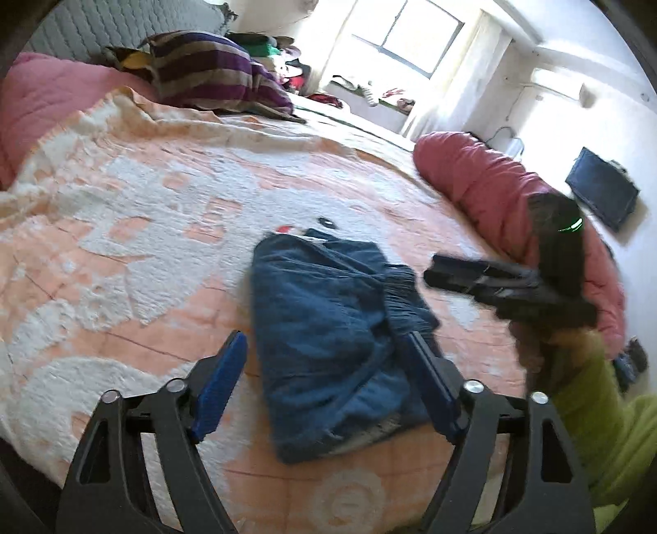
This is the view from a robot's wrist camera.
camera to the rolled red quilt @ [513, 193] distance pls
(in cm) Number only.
57.0

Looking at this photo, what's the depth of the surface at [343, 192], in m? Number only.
0.489

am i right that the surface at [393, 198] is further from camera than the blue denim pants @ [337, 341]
yes

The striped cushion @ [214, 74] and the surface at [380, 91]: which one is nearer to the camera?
striped cushion @ [214, 74]

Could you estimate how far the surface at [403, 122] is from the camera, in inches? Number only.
101.4

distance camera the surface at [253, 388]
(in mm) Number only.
166

